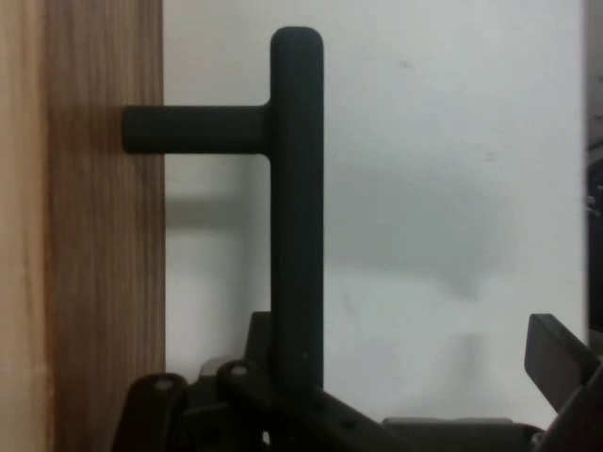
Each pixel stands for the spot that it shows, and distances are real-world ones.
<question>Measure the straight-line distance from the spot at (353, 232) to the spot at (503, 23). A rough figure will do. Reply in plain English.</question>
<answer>The distance separating the spot at (353, 232) and the spot at (503, 23) is roughly 4 inches.</answer>
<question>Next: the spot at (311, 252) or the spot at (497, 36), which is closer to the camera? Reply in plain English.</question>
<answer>Between the spot at (311, 252) and the spot at (497, 36), the one closer to the camera is the spot at (311, 252).</answer>
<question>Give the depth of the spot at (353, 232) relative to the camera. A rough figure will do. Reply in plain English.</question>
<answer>The depth of the spot at (353, 232) is 9 inches.</answer>
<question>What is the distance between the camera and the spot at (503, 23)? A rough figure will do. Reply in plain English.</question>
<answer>The spot at (503, 23) appears at a camera distance of 9 inches.</answer>
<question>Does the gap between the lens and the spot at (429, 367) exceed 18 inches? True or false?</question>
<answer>False.</answer>
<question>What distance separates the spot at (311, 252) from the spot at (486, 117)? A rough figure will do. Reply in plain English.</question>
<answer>As the crow flies, the spot at (311, 252) to the spot at (486, 117) is 6 inches.</answer>
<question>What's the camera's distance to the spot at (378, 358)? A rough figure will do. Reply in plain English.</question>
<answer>The estimated depth of the spot at (378, 358) from the camera is 9 inches.</answer>
